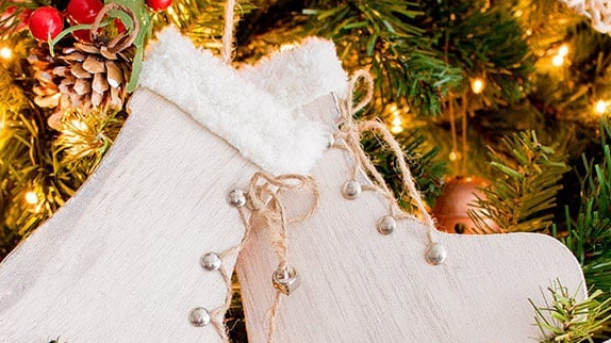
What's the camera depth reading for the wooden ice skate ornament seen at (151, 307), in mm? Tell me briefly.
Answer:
It's 473 millimetres away.
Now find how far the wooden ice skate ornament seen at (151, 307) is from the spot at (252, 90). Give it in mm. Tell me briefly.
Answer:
They're about 87 millimetres apart.
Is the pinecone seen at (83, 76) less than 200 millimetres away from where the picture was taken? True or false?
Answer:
False.
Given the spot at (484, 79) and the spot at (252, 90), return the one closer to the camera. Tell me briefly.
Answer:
The spot at (252, 90) sits closer.
